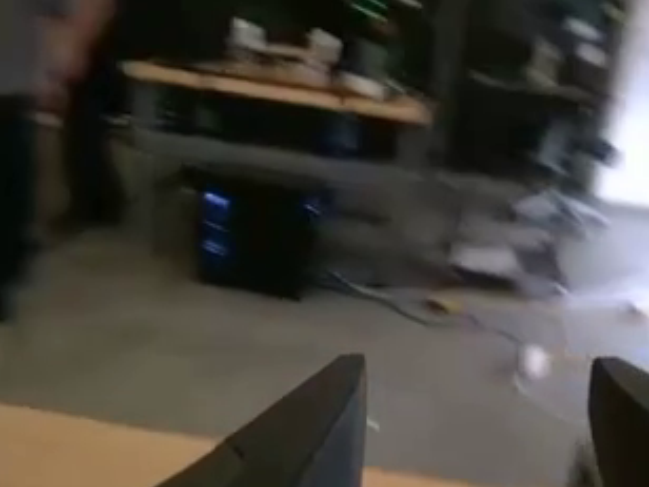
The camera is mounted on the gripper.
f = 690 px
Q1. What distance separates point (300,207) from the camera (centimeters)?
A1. 274.4 cm

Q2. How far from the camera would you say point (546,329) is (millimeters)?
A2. 2716 mm

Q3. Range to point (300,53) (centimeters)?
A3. 295.7 cm

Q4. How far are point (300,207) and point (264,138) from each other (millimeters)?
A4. 450 mm

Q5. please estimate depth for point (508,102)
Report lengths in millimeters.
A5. 2953 mm

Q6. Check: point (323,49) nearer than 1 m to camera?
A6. nope

